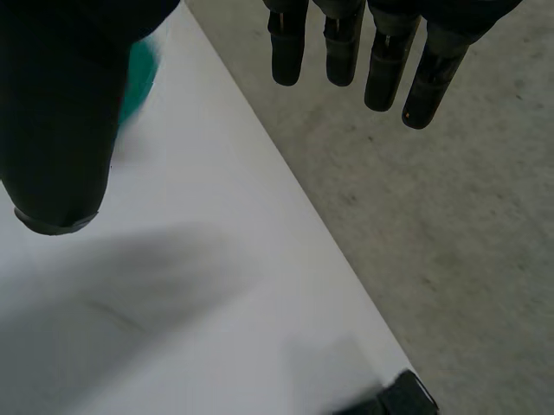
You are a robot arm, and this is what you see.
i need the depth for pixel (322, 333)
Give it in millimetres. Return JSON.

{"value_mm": 438}

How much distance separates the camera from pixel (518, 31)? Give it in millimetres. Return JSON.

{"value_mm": 535}

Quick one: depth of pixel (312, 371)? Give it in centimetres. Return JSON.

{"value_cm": 37.2}

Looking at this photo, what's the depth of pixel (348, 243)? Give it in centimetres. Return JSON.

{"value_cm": 67.7}

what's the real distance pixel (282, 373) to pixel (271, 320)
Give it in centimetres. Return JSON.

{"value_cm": 5.4}

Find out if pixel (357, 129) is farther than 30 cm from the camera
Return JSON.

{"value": true}

